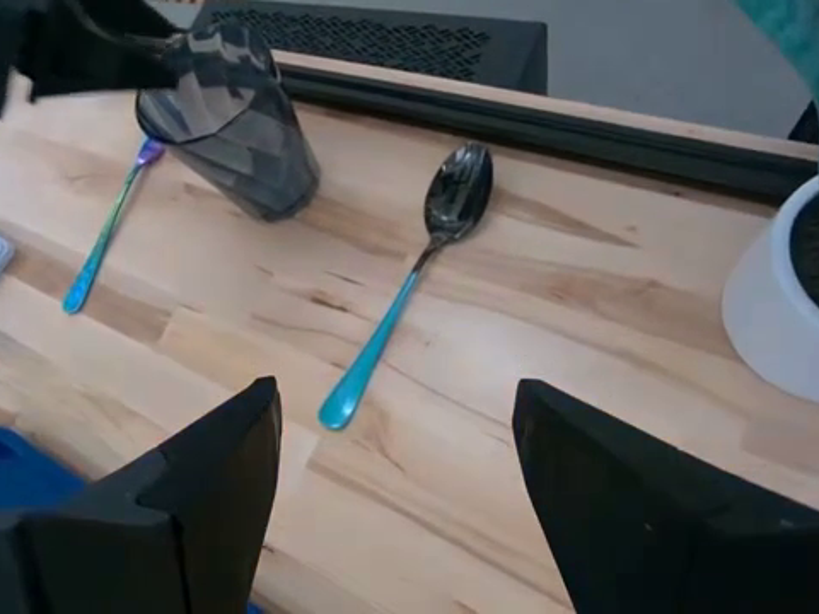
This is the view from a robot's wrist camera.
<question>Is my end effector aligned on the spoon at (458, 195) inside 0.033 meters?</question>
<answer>No</answer>
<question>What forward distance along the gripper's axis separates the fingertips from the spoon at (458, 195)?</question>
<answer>Roughly 0.268 meters</answer>
